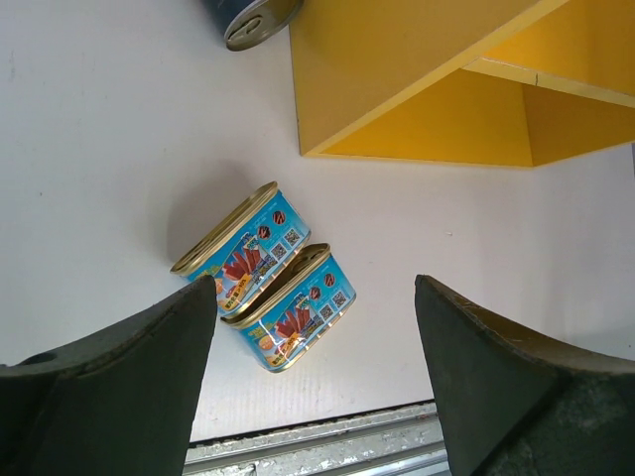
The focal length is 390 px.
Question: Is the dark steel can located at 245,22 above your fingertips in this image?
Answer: Yes.

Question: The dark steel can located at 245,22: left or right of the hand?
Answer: Left.

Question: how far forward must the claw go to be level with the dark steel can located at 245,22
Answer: 239 mm.

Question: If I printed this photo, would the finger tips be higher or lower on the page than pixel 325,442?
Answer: Higher.

